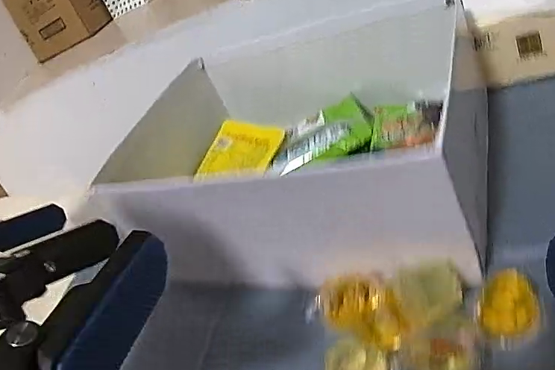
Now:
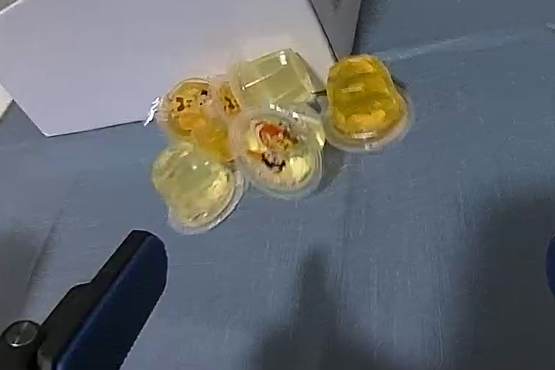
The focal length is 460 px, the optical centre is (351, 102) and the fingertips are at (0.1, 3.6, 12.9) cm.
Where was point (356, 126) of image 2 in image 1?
[503, 330]
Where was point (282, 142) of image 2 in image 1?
[447, 353]
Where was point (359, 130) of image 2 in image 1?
[505, 333]
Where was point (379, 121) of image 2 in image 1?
[520, 324]
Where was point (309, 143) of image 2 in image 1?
[469, 352]
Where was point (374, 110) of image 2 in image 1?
[518, 317]
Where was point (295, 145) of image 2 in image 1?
[457, 354]
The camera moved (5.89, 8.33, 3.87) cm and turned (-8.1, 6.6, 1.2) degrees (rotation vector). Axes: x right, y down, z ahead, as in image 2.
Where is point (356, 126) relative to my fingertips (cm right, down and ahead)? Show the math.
Match in image 1: (503, 330)
Lens distortion: too large to triangulate
Estimated depth ≈ 21.8 cm
Right of the camera = (x - centre x) * depth / focal length = (356 - 351) * 21.8 / 460 = 0.2 cm
Down from the camera = (y - centre y) * depth / focal length = (126 - 102) * 21.8 / 460 = 1.1 cm
Offset = (right, down, depth) - fingertips = (0.2, 1.1, 21.8) - (0.1, 3.6, 12.9) = (0.1, -2.5, 8.9) cm
Between the fingers? no
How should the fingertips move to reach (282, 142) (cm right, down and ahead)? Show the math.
Match in image 1: (447, 353)
Lens distortion: too large to triangulate
Estimated depth ≈ 20.0 cm
Right of the camera = (x - centre x) * depth / focal length = (282 - 351) * 20.0 / 460 = -3.0 cm
Down from the camera = (y - centre y) * depth / focal length = (142 - 102) * 20.0 / 460 = 1.7 cm
Offset = (right, down, depth) - fingertips = (-3.0, 1.7, 20.0) - (0.1, 3.6, 12.9) = (-3.1, -1.9, 7.1) cm
Between the fingers? no
